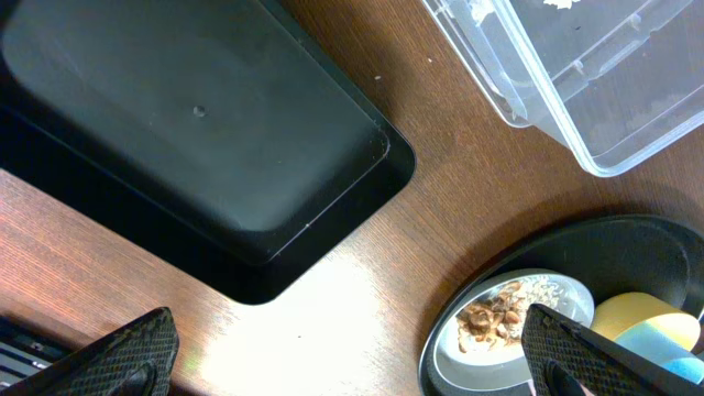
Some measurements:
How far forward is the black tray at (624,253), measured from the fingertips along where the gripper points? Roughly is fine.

~10 inches

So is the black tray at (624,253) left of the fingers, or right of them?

right

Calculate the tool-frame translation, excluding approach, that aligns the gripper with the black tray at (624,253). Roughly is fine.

right: 12 inches; down: 6 inches

